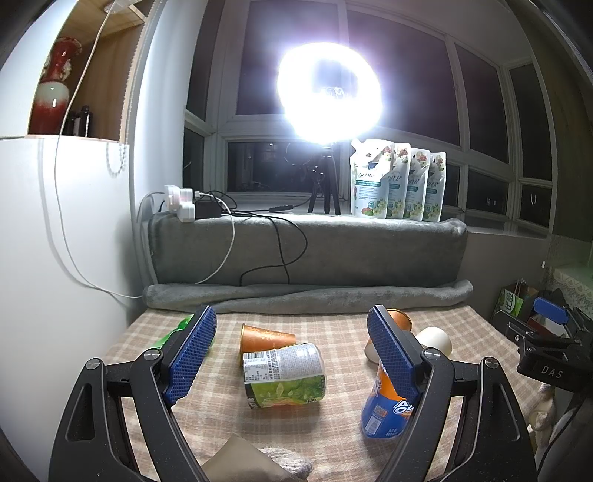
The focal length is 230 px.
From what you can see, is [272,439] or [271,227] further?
[271,227]

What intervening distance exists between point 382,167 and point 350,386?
53.3 centimetres

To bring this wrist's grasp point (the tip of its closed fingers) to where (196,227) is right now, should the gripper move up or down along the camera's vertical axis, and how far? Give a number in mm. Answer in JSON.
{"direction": "up", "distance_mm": 77}

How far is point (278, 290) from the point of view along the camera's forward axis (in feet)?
1.629

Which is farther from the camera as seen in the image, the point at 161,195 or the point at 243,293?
the point at 161,195

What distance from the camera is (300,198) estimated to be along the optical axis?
4.108 ft

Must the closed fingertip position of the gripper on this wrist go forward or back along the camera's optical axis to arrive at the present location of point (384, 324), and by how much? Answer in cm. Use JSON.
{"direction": "back", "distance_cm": 3.6}

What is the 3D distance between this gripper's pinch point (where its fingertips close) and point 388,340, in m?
0.060

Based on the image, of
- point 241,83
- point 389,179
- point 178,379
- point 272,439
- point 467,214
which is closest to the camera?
point 178,379

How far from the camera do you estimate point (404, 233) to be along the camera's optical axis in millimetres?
493

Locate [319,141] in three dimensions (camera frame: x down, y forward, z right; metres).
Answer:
(-0.275, 0.546, 0.072)

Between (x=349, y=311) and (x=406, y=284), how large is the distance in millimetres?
177

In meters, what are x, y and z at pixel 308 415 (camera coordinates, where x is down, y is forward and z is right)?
(0.221, 0.241, 0.021)

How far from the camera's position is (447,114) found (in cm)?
109.3

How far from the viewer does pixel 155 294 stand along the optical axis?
446 millimetres

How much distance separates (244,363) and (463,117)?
1.846 metres

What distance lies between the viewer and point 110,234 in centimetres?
38.6

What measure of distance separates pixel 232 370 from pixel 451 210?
156.5 centimetres

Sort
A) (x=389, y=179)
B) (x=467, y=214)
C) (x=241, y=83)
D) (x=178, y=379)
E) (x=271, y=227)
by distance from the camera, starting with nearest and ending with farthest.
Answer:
1. (x=178, y=379)
2. (x=271, y=227)
3. (x=389, y=179)
4. (x=241, y=83)
5. (x=467, y=214)

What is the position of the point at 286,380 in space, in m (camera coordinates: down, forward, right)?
(0.156, 0.233, -0.007)

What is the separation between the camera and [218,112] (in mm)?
1041

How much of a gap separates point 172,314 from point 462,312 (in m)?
0.702

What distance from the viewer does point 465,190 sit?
1.211 metres

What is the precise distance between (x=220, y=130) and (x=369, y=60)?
1007mm

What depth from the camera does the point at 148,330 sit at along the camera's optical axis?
0.380 meters

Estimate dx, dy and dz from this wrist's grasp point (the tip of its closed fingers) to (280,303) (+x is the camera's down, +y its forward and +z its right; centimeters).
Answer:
(8.6, 34.8, -2.4)

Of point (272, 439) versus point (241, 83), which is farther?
point (241, 83)
